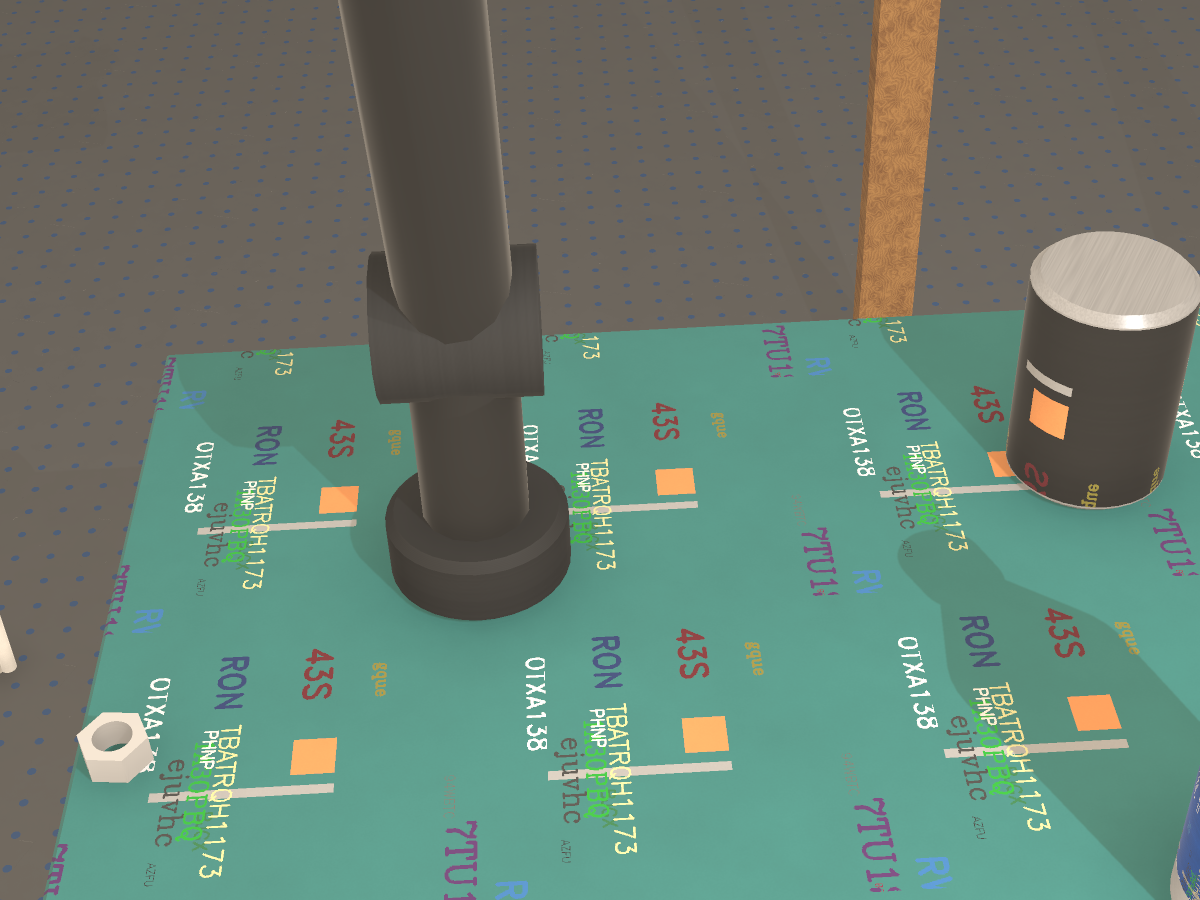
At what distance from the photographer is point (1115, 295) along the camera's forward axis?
0.798 metres

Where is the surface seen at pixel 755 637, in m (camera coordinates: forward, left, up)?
(0.800, -0.067, -0.081)

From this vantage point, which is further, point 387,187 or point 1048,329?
point 1048,329

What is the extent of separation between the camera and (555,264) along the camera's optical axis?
96.02 inches

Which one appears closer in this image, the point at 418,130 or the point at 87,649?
the point at 418,130

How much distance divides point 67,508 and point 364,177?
2.469ft

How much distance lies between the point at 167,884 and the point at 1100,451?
441mm

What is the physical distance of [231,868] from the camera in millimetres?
713

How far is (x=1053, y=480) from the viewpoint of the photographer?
84.9cm

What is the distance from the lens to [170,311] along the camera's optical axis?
238.3cm

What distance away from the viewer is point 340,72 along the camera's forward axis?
9.423 feet

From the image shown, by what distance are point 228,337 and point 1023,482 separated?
63.85 inches

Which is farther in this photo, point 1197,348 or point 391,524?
point 1197,348

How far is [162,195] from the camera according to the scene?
2606mm

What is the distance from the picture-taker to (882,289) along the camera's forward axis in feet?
6.749

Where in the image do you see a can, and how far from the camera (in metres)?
(1101,368), 0.801 metres

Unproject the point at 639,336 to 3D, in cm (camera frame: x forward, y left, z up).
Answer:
(97.3, -2.1, 6.0)

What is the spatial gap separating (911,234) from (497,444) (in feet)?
4.325
